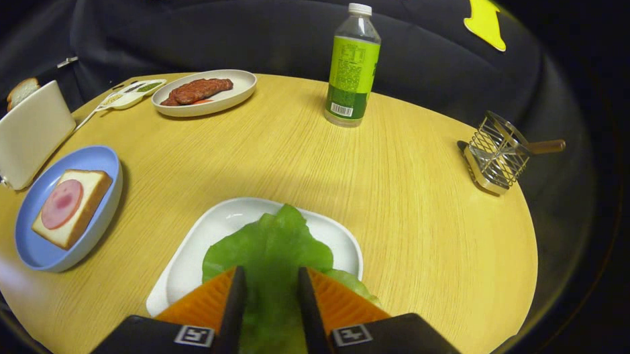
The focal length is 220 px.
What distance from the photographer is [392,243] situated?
0.186m

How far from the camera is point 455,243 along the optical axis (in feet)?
0.633

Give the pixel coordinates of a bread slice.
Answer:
(21, 92)

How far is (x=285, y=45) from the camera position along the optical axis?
46.5 centimetres

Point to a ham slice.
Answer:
[62,204]

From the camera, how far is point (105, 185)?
0.541ft

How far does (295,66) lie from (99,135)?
1.628ft

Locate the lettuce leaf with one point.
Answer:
(269, 260)

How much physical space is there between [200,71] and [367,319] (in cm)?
74.9

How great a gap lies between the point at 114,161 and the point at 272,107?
0.858ft

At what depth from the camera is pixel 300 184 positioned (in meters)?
0.224

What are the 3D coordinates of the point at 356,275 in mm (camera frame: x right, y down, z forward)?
(35, 84, 150)

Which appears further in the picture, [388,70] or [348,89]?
[388,70]

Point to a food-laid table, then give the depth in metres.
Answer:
[309,159], 0.255 metres

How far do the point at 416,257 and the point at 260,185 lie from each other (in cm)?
17.4

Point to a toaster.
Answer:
[29, 134]

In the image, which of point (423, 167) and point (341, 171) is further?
point (423, 167)

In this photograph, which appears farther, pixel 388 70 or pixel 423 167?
pixel 388 70

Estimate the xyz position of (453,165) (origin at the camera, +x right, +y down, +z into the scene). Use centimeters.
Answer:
(21.9, -2.4, 29.5)

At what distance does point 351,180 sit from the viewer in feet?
0.784

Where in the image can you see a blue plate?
[41,253]

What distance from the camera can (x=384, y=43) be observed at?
420 mm

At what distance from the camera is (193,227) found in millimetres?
157
